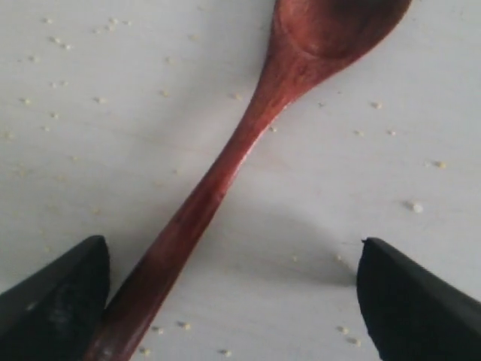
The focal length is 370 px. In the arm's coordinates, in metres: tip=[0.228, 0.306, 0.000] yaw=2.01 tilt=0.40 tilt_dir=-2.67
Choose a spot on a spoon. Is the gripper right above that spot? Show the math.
Spoon: at (319, 37)
Where the gripper would land: (236, 258)
Offset right in the image ≈ 0.026 m
Offset up in the image ≈ 0.075 m
Image right, in the arm's axes = (cos(yaw), sin(yaw)) = (cos(2.01), sin(2.01)) = (-0.425, 0.905)
Image up, in the arm's axes = (-sin(yaw), cos(yaw)) = (-0.905, -0.425)
Move = offset right × image right + offset up × image up = 0.026 × (-0.425, 0.905) + 0.075 × (-0.905, -0.425) = (-0.079, -0.008) m
Target = tip + move = (0.228, 0.306) + (-0.079, -0.008) = (0.149, 0.298) m
Length of the move = √((-0.079)² + (-0.008)²) = 0.079 m
Lined up (within 0.02 m)? 0.079 ≥ 0.02, so no
